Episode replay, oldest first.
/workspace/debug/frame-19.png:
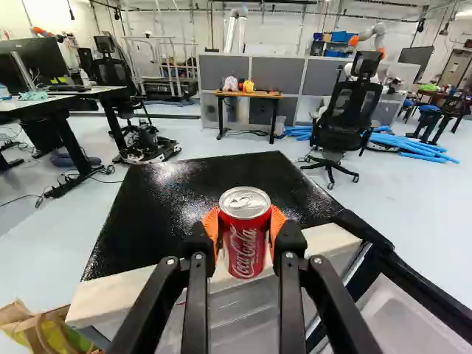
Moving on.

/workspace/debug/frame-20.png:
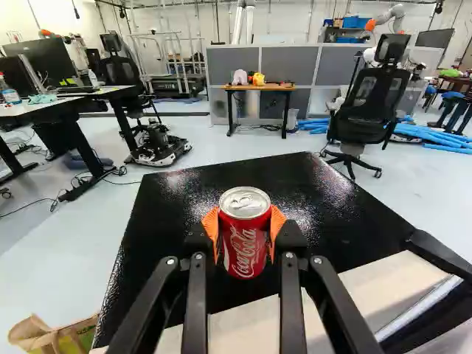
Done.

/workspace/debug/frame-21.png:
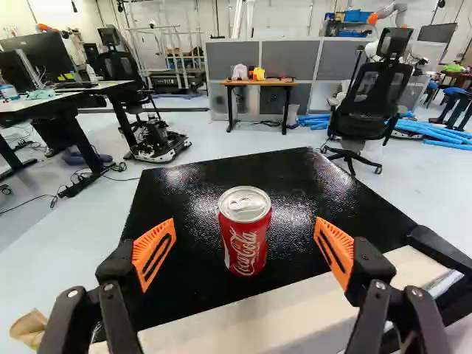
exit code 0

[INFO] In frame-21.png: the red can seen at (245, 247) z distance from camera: 0.18 m.
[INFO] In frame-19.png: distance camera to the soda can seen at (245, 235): 0.18 m.
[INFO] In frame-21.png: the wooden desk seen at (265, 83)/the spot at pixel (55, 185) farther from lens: The wooden desk seen at (265, 83).
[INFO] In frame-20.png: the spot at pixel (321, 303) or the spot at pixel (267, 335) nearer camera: The spot at pixel (321, 303).
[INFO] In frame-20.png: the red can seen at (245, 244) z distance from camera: 0.18 m.
